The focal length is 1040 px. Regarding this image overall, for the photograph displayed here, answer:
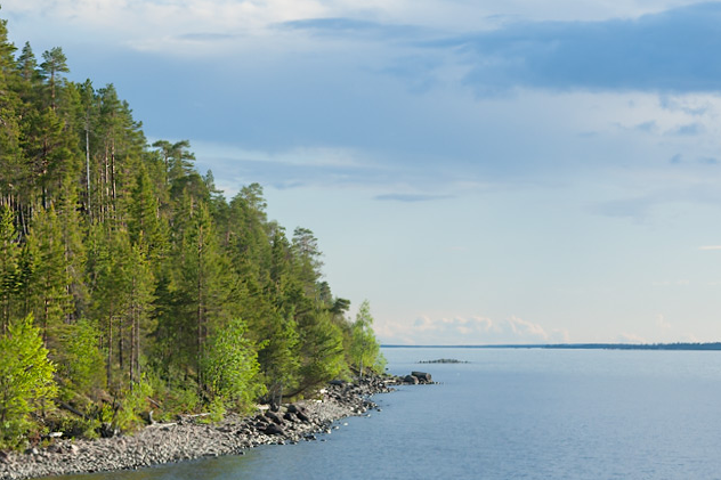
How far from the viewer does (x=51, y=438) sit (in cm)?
7909

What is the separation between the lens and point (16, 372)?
7307 centimetres

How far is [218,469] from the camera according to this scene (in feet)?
258

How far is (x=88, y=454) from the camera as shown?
251 ft

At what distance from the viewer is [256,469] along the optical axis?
79.9 meters

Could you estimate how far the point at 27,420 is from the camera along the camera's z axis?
77.0 meters

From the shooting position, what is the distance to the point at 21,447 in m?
74.8

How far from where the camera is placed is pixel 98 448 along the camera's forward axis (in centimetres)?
7903

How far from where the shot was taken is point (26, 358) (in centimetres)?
7409
